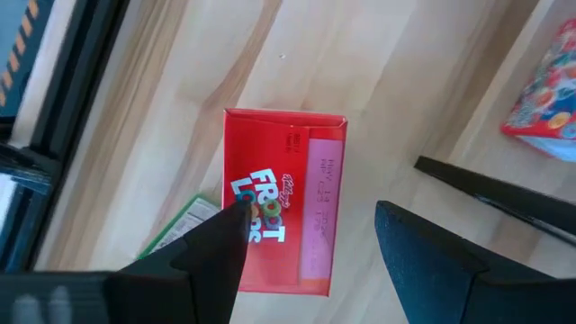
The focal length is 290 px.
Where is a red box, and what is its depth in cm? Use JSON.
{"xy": [283, 144], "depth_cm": 10.5}
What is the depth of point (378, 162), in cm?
23.1
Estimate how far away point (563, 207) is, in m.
0.110
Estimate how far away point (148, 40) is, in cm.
20.5
